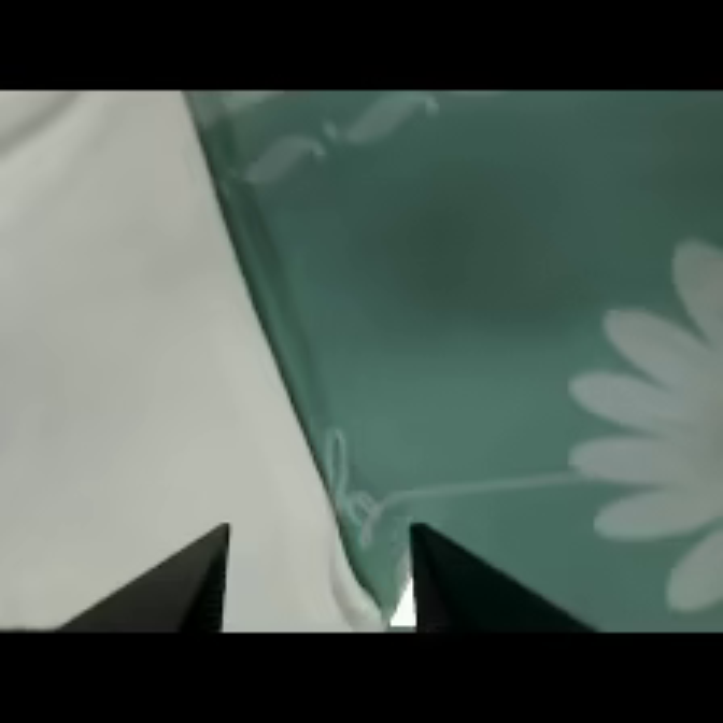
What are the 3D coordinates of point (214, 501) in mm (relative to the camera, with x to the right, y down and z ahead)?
(-40, 40, 298)

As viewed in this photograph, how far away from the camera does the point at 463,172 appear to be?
0.190m

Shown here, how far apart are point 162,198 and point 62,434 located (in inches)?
5.31

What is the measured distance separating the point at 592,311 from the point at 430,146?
59 mm

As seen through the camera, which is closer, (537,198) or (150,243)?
(537,198)

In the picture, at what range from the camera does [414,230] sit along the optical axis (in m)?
0.204

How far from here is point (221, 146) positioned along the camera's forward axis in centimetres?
22.5

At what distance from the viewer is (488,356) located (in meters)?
0.208

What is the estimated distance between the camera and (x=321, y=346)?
23.8 cm

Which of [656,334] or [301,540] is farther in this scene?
[301,540]

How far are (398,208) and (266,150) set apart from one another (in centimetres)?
4.5

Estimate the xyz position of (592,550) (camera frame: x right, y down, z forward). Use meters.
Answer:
(0.082, 0.044, 0.218)

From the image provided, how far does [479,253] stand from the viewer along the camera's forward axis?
7.76 inches

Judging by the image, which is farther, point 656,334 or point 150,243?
point 150,243

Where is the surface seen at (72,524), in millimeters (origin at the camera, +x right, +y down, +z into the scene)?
(-117, 60, 360)

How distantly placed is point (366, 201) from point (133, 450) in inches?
6.16

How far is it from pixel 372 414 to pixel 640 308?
3.45 inches

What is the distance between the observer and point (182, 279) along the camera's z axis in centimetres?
25.5

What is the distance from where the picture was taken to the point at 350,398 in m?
0.240

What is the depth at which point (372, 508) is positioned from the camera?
10.04 inches
